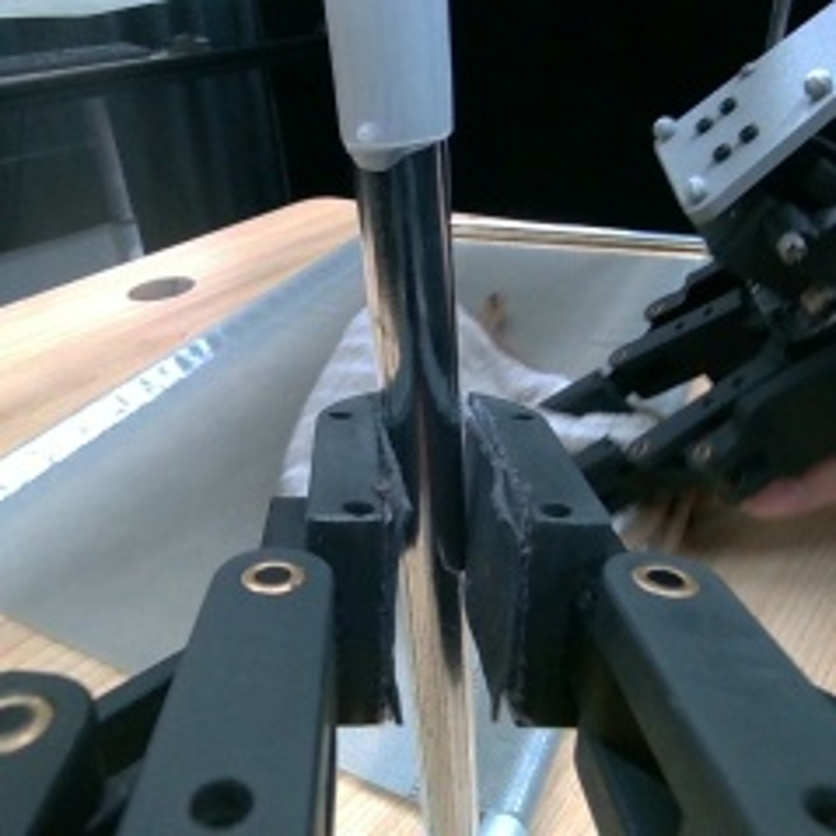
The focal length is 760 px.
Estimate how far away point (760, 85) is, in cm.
19.4
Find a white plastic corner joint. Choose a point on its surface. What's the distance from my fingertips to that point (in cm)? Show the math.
Where the fingertips would meet: pixel (416, 468), depth ≈ 11.4 cm
White plastic corner joint: pixel (390, 29), depth ≈ 7.6 cm
Forward = object depth − fingertip depth = 7.6 − 11.4 = -3.8 cm
Right of the fingertips ≈ -0.6 cm
Down from the fingertips ≈ -4.6 cm
Total distance = √(forward² + right² + down²) = √((-3.8)² + (-0.6)² + (-4.6)²) = 6.0 cm
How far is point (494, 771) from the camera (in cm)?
19.7
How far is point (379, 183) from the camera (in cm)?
8.3
